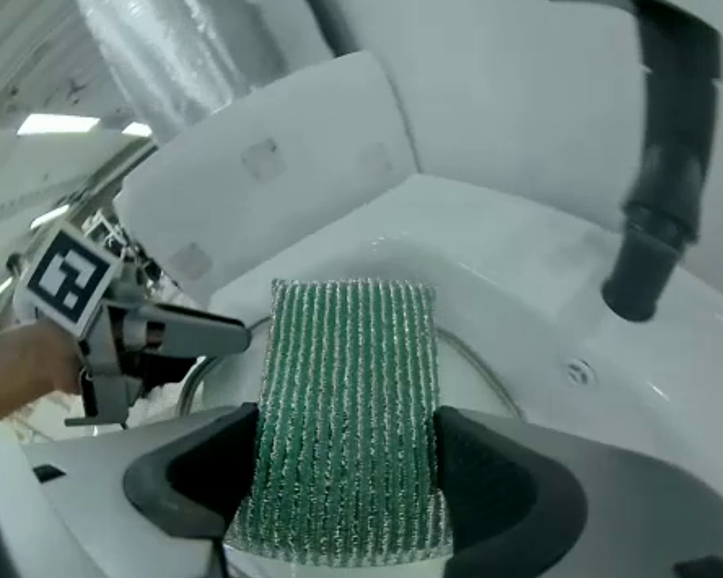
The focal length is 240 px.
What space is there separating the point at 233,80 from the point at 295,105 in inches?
5.25

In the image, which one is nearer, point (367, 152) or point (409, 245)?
point (409, 245)

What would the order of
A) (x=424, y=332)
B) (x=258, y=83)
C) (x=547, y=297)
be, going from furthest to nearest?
1. (x=258, y=83)
2. (x=547, y=297)
3. (x=424, y=332)

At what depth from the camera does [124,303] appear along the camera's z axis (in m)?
0.136

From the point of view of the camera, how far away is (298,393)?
0.271ft

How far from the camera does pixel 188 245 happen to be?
35.1 cm

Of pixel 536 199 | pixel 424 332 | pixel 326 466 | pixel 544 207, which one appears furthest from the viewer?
pixel 536 199

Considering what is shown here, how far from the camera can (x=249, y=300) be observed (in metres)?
0.310

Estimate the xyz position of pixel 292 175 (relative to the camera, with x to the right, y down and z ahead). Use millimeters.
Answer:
(-111, -186, 368)

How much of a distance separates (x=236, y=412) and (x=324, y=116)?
0.417 meters

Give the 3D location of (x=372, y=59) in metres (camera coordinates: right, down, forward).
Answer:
(0.024, -0.382, 0.322)

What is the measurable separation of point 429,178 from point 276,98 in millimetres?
269

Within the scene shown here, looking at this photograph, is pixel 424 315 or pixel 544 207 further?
pixel 544 207

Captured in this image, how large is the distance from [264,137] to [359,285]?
34.7 cm

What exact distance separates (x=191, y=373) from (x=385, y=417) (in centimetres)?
20.1

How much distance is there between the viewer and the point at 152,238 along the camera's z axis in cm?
32.0

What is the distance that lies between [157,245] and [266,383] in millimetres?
403

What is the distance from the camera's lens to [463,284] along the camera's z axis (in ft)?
0.813

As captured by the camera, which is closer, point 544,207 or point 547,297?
point 547,297

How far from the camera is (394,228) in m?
0.319

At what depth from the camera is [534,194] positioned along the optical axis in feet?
0.876

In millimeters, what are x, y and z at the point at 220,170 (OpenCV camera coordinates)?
(-214, -184, 320)

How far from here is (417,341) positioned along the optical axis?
98 mm
